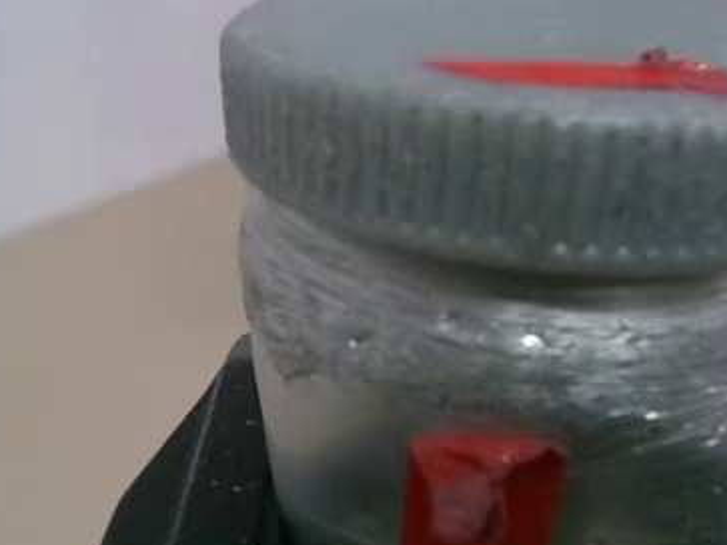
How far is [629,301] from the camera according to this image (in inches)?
2.05

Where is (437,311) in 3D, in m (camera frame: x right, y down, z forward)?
(0.005, 0.003, 0.053)

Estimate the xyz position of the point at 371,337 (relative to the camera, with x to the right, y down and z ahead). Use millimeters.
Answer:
(1, 5, 55)

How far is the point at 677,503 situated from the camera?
0.054 metres

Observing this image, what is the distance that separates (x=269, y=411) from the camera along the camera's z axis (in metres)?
0.062

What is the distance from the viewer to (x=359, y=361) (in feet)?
0.182

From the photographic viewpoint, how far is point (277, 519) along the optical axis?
2.49 inches

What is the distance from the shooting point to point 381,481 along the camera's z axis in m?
0.057

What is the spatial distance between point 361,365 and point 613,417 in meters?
0.018

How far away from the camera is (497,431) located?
2.11 inches

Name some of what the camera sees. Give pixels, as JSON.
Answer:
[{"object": "lid", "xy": [561, 107]}]

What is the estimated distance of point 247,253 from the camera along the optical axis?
0.061 meters
